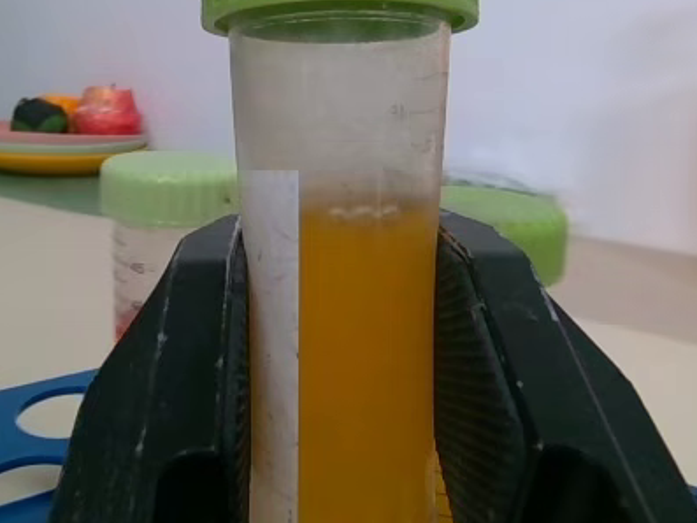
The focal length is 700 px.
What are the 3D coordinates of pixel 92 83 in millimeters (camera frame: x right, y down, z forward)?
(-291, -203, 750)

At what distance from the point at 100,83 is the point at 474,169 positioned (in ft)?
1.41

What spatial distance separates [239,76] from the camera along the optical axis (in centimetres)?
7.9

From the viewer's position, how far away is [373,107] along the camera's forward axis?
0.240 feet

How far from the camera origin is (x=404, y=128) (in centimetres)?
7.5

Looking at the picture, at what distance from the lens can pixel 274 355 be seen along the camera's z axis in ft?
0.26

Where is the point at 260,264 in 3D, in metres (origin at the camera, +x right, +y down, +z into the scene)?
(-0.010, 0.000, 0.079)

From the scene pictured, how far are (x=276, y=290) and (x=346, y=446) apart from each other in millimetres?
20

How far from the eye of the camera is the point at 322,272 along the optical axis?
77 millimetres

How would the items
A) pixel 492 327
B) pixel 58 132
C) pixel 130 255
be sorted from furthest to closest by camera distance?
pixel 58 132, pixel 130 255, pixel 492 327

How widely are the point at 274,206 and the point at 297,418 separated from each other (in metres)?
0.02

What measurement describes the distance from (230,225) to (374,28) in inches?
1.22

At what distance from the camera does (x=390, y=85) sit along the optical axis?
7.3cm

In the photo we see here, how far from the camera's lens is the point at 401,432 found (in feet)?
0.28

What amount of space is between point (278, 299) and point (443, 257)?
0.065 feet

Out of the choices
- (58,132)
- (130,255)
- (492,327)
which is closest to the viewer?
(492,327)

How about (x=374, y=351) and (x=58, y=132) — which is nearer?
(x=374, y=351)

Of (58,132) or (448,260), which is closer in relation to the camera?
(448,260)

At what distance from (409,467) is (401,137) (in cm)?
3.9

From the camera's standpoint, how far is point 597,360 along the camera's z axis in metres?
0.07

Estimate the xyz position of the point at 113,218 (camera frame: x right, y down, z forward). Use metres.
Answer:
(-0.051, -0.009, 0.145)

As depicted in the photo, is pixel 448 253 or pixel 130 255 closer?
pixel 448 253

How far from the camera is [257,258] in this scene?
80 mm
